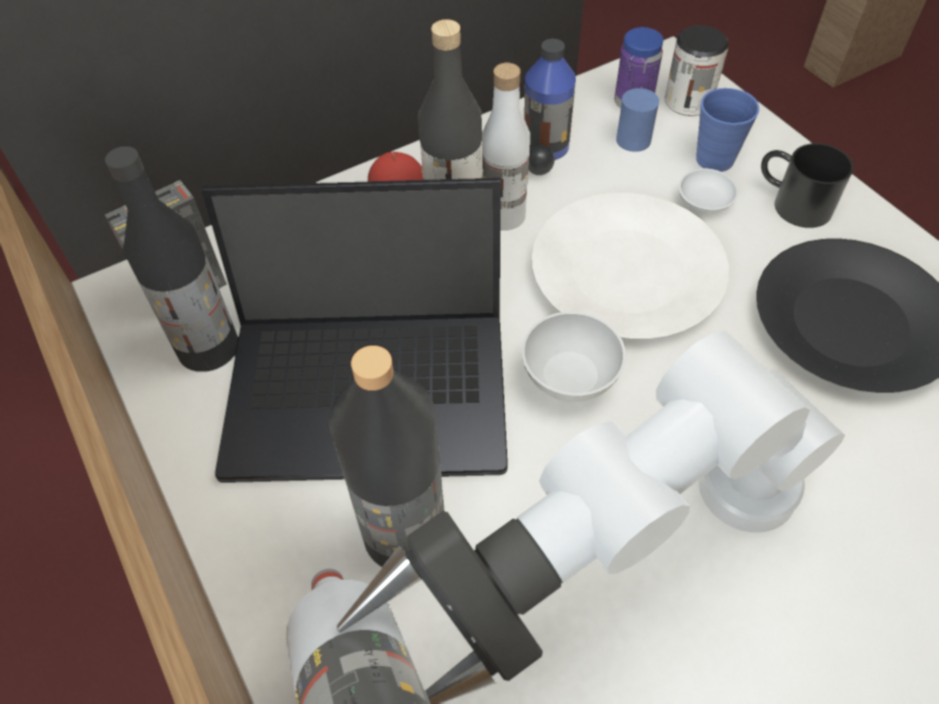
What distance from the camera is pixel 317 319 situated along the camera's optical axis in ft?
3.391

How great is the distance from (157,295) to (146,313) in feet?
0.615

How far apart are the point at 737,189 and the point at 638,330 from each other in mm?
289

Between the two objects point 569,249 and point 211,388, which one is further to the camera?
point 569,249

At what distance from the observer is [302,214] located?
0.925 m

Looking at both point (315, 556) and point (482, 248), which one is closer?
point (315, 556)

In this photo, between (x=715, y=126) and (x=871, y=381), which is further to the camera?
(x=715, y=126)

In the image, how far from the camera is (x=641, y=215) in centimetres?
113.6

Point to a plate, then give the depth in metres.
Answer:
(853, 314), 1.040 metres

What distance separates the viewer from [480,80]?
5.210ft

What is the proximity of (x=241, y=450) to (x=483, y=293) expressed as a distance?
0.333 meters

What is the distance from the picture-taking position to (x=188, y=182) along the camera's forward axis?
1400mm

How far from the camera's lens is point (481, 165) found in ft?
3.436

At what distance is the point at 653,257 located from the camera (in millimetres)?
1101

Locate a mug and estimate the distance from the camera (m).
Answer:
(804,193), 1.090 m

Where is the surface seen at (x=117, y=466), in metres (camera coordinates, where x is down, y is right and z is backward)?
(0.096, -0.294, -0.704)

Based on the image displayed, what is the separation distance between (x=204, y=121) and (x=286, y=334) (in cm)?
50.4

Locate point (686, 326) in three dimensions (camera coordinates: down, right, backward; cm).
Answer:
(-3.1, 26.1, -101.2)

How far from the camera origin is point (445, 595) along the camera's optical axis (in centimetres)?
60.2
